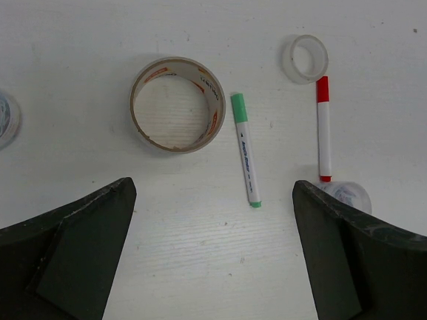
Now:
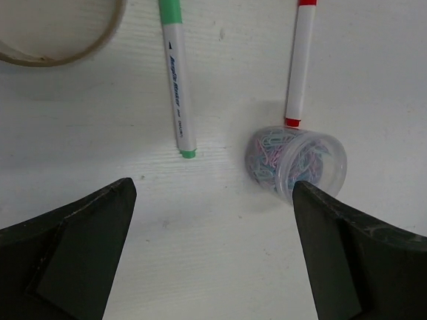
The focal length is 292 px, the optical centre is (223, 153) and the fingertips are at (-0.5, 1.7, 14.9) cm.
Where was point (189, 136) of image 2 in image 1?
[257, 191]
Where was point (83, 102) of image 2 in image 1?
[190, 173]
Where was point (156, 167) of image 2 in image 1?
[234, 215]
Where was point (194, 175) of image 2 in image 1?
[261, 221]
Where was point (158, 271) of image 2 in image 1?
[238, 302]
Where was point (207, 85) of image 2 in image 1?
[265, 157]
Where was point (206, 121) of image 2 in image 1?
[265, 181]
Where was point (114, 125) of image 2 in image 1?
[208, 187]
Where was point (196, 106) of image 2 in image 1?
[259, 171]
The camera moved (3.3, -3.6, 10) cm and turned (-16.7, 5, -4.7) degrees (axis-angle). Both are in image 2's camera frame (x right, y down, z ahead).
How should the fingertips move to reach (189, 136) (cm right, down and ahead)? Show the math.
In image 1: (257, 191)
Lens distortion: small
With the camera's turn undone = (257, 191) rotated by (16.7, -5, 4.7) degrees = (232, 107)
Disparity in x = 232 - 189 = 43 px
Pixels from centre = 232 - 223 = 9 px
Depth = (focal length · move right - pixels from centre · move ahead) / disparity = (292 · 3.3 - 9 · 10) / 43 = (963.6 - 90) / 43 = 873.6 / 43 = 20.3 cm
Right of the camera = (x - centre x) · depth / focal length = (189 - 223) · 20.3 / 292 = -2.4 cm
Down from the camera = (y - centre y) · depth / focal length = (136 - 153) · 20.3 / 292 = -1.2 cm
Offset = (right, down, depth) - fingertips = (-2.4, -1.2, 20.3) - (-0.5, 1.7, 14.9) = (-1.9, -2.9, 5.4) cm
Would the fingertips close on that exact spot? no
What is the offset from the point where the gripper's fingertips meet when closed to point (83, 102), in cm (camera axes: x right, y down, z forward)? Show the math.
In image 1: (190, 173)
Lens distortion: small
With the camera's turn undone = (190, 173) rotated by (16.7, -5, 4.7) degrees = (165, 82)
Disparity in x = 165 - 83 = 82 px
Pixels from centre = 165 - 223 = -58 px
Depth = (focal length · move right - pixels from centre · move ahead) / disparity = (292 · 3.3 - (-58) · 10) / 82 = (963.6 - (-580)) / 82 = 1543.6 / 82 = 18.8 cm
Right of the camera = (x - centre x) · depth / focal length = (83 - 223) · 18.8 / 292 = -9.0 cm
Down from the camera = (y - centre y) · depth / focal length = (102 - 153) · 18.8 / 292 = -3.3 cm
Offset = (right, down, depth) - fingertips = (-9.0, -3.3, 18.8) - (-0.5, 1.7, 14.9) = (-8.5, -5.0, 3.9) cm
Would the fingertips close on that exact spot? no
